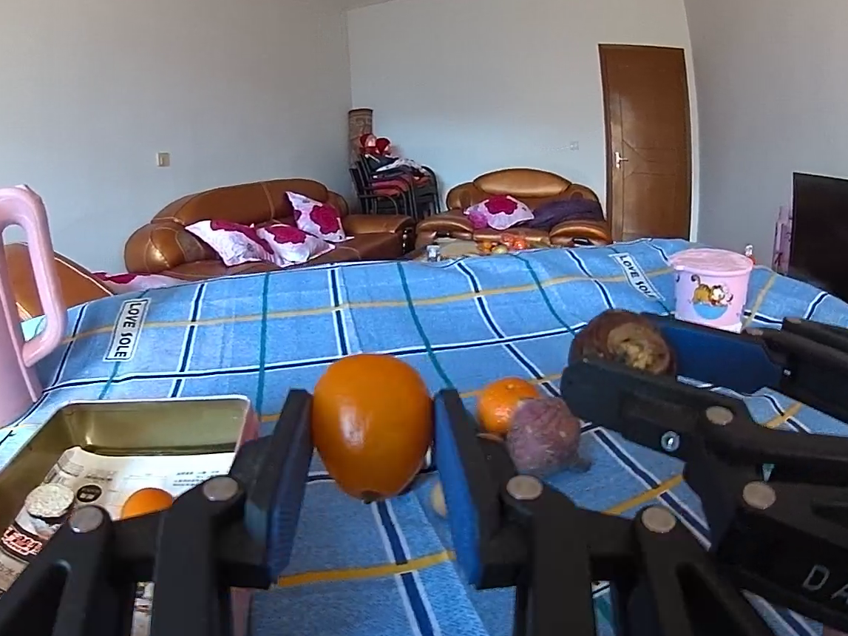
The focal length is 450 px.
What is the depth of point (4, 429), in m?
0.289
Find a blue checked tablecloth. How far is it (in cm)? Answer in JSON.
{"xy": [312, 316], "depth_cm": 46.2}
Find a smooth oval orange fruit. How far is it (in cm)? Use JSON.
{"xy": [372, 424], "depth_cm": 10.5}
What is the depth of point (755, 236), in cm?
249.4
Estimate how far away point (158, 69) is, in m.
2.436
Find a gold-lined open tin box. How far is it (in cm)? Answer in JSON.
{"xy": [91, 443], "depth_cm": 27.2}
